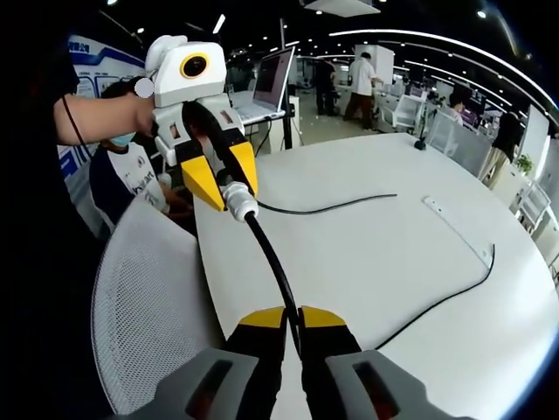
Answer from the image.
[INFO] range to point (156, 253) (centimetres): 25.6
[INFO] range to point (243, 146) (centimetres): 15.3
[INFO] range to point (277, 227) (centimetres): 38.1
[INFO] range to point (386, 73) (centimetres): 334.0
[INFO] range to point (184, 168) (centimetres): 12.5
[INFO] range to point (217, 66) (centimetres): 13.1
